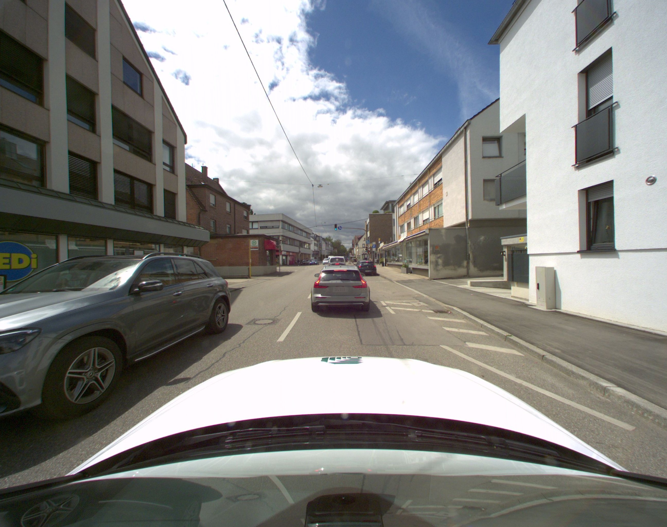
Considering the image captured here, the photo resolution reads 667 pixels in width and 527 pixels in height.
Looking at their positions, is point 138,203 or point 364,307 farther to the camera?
point 138,203

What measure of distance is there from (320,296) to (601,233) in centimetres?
751

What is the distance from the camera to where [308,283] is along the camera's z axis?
57.4ft

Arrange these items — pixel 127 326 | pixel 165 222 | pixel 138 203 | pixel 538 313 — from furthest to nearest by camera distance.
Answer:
pixel 138 203, pixel 165 222, pixel 538 313, pixel 127 326

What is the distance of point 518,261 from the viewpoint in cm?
874

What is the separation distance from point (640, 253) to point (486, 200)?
12.1 metres

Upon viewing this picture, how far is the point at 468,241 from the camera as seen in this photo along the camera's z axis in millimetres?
16478

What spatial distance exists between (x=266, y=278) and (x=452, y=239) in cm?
1548

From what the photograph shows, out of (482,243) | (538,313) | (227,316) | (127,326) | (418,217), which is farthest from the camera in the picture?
(418,217)

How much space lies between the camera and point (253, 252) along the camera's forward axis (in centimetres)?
2610

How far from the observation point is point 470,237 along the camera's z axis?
1668 cm

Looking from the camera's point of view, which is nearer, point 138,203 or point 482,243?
point 138,203

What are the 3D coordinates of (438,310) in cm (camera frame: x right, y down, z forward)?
(323, 154, 806)

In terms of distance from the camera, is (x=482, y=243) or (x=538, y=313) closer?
(x=538, y=313)

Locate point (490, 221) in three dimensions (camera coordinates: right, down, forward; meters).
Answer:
(10.16, -2.66, 16.65)

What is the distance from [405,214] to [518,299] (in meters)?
26.0

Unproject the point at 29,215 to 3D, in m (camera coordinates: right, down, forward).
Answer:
(-9.71, -1.44, 7.85)

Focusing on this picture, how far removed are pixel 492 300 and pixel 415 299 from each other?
8.72 feet

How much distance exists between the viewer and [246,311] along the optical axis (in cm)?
805

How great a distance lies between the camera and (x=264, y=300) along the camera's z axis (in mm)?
10409

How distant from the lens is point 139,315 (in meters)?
3.39

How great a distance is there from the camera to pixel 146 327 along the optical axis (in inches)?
136

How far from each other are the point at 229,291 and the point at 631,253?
8.98 meters
